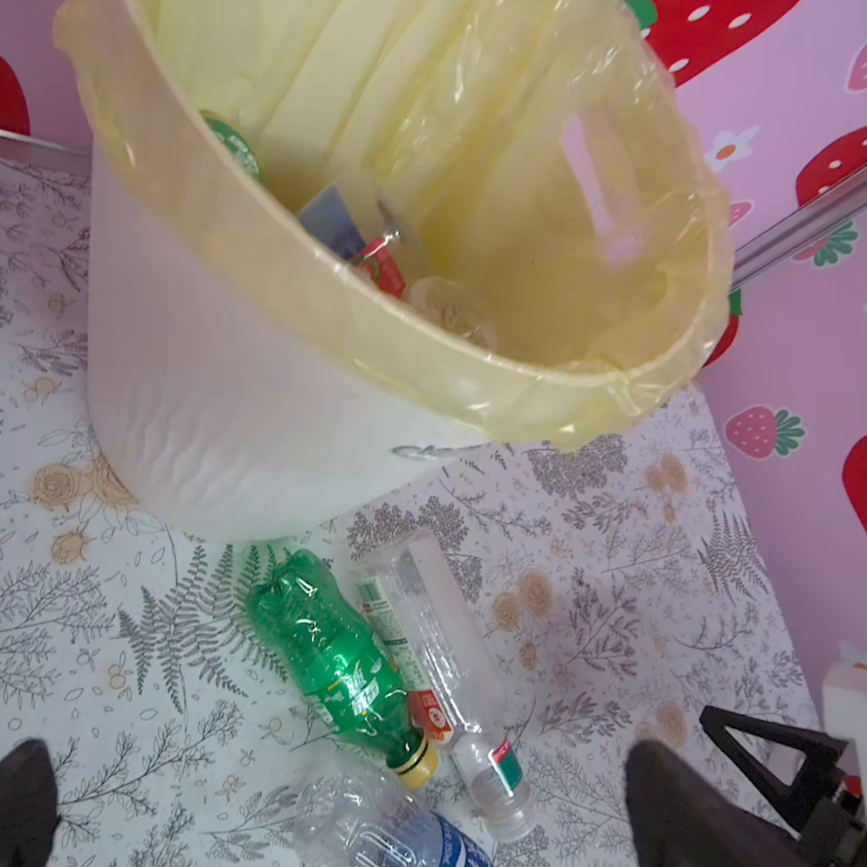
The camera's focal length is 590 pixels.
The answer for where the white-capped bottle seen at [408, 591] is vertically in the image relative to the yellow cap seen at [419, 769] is up.
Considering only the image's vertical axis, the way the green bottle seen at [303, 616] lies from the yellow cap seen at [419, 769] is up.
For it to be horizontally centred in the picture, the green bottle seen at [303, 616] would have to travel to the right.
